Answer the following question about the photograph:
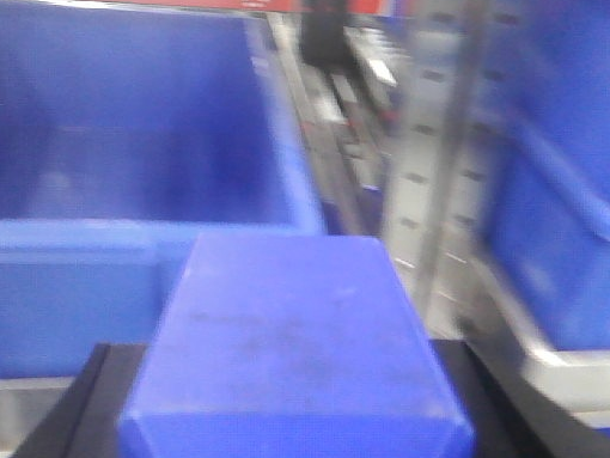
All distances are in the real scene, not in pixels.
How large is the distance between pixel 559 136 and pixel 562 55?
72 millimetres

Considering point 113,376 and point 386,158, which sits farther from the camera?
point 386,158

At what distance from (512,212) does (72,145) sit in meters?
0.57

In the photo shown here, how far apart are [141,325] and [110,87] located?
49.4 centimetres

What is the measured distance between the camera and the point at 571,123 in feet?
1.76

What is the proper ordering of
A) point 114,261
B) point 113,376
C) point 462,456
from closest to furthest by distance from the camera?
point 462,456 → point 113,376 → point 114,261

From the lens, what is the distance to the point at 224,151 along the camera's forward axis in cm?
82.3

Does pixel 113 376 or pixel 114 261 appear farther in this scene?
pixel 114 261

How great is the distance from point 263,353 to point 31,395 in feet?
1.52

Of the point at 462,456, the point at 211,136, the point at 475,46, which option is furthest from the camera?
the point at 211,136

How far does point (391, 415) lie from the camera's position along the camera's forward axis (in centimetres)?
6.9

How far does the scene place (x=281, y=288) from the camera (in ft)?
0.31

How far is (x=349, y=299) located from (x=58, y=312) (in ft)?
1.27

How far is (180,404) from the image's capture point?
0.07 m

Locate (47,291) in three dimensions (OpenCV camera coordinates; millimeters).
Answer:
(-181, 44, 415)

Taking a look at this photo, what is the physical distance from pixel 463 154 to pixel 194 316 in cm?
54.4

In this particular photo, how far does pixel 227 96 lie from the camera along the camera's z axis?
82.1cm

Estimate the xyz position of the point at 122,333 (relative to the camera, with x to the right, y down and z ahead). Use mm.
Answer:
(-136, 78, 441)

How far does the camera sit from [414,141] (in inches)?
22.83

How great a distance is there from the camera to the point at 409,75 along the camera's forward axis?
0.55 m

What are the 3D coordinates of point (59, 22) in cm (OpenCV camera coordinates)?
(-32.0, -27.0, 76.5)

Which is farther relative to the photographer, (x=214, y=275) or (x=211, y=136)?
(x=211, y=136)

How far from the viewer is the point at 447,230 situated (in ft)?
2.09
